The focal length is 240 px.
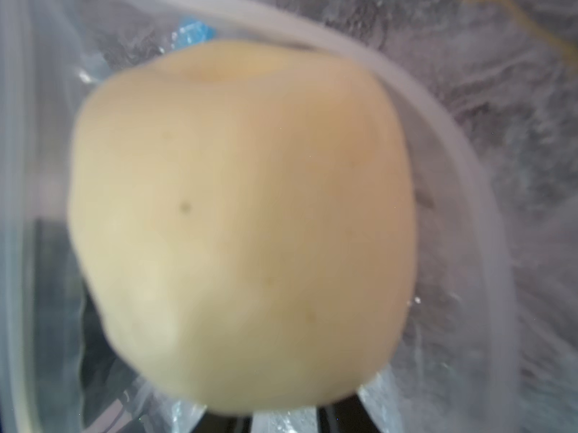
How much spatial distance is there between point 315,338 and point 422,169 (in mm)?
53

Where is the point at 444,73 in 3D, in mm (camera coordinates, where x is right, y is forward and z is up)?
(40, 63, 34)

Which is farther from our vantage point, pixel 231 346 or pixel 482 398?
pixel 482 398

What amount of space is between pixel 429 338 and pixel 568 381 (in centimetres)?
3.1

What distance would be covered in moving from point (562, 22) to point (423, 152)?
3.3 cm

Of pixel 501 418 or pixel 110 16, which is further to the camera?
pixel 110 16

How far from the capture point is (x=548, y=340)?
6.5 centimetres

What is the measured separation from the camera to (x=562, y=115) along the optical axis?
53 millimetres

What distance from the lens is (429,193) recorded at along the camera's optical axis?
2.85 inches

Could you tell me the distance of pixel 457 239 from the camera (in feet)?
0.23

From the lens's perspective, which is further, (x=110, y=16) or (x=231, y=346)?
(x=110, y=16)

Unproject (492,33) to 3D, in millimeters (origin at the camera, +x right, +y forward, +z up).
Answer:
(46, 56, 39)

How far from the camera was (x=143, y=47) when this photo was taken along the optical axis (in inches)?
5.45

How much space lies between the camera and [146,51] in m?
0.14

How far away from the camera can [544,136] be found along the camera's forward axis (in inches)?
2.19

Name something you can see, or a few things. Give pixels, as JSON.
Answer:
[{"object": "pear", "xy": [243, 209]}]

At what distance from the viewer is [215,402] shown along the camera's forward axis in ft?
0.20
